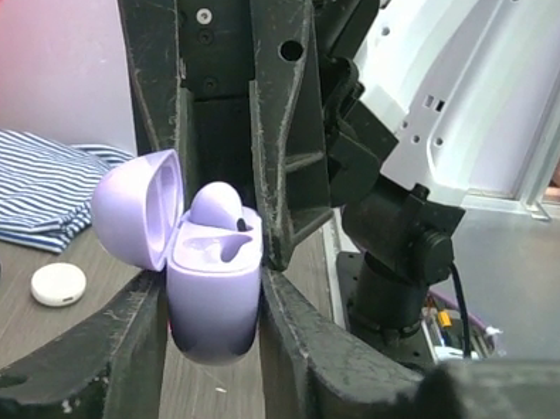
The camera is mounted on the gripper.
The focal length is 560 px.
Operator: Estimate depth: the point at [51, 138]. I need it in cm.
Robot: 78.0
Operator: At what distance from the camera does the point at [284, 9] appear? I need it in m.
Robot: 0.194
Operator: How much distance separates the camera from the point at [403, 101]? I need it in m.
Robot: 0.356
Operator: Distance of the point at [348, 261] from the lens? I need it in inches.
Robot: 23.8
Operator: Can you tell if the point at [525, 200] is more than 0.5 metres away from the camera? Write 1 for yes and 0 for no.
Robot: 1
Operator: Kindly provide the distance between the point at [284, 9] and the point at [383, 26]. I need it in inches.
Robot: 6.6
